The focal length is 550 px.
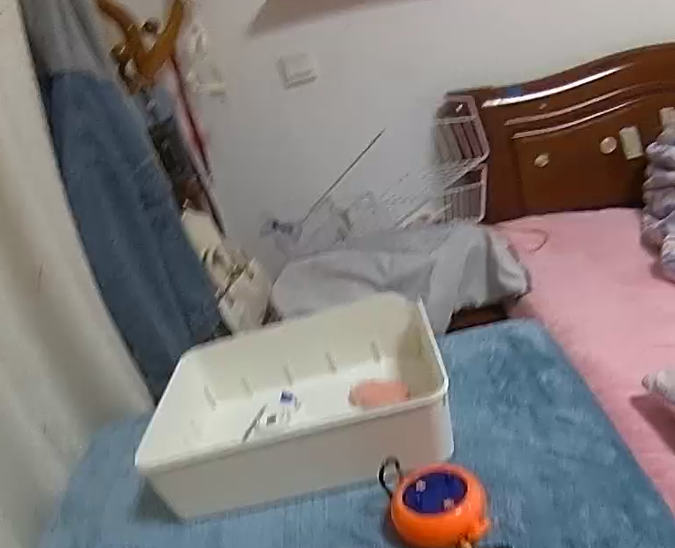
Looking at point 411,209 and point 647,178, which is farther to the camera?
point 411,209

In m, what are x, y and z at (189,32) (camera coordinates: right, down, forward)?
(-0.373, -0.631, 1.257)

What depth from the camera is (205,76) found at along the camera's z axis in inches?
50.71

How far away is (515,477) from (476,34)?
1252 millimetres

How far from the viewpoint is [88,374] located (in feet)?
2.515

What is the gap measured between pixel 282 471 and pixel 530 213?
3.618ft

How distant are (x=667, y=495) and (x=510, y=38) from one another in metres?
1.230

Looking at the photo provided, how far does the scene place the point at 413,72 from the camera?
1.383 metres

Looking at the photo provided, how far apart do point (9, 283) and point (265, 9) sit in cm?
99.3

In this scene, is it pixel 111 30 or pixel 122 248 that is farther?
pixel 111 30

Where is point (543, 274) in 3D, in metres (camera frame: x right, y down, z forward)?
(0.415, -0.012, 1.060)

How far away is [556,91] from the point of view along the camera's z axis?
1.291 meters

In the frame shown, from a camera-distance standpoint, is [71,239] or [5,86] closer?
[5,86]

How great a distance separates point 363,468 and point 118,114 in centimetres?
82.3

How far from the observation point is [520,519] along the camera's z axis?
37.7 cm

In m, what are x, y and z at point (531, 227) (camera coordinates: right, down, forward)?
(0.464, -0.129, 1.276)

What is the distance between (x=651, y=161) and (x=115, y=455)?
1.328 meters

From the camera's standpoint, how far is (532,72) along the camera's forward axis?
135.4cm

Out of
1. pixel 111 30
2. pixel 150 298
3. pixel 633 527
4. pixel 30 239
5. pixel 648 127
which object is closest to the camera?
pixel 633 527

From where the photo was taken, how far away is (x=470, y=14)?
1320 millimetres

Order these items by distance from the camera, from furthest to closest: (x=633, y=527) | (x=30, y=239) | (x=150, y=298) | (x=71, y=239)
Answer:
(x=150, y=298) → (x=71, y=239) → (x=30, y=239) → (x=633, y=527)

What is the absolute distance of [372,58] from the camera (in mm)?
1376

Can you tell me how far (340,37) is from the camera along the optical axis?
1360 millimetres
